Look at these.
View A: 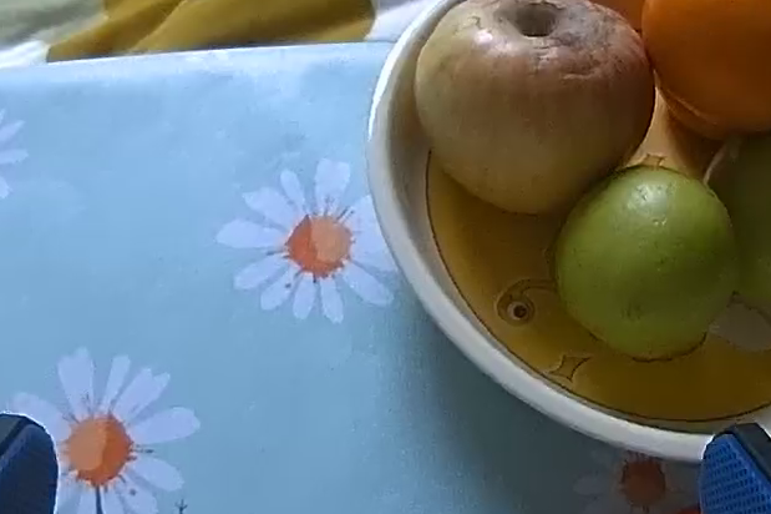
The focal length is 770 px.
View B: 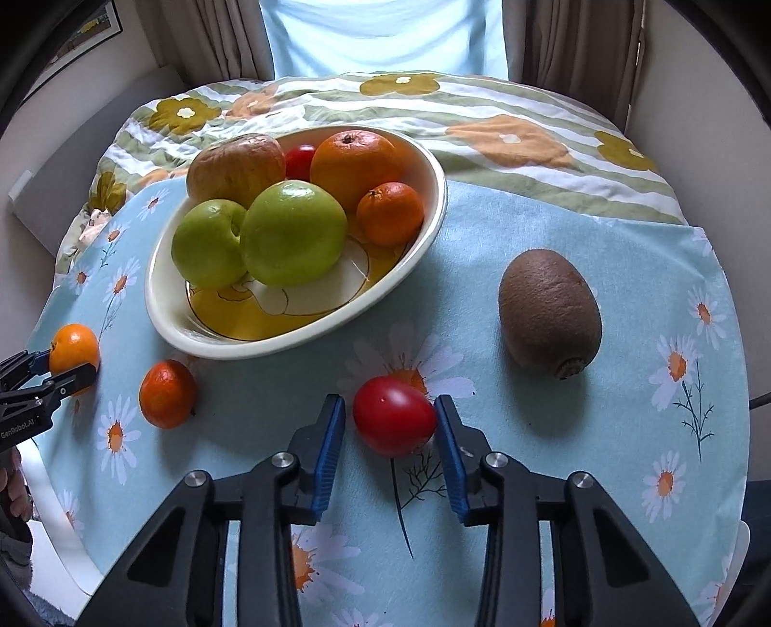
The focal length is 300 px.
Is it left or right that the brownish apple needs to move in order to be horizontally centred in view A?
left
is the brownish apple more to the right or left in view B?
left
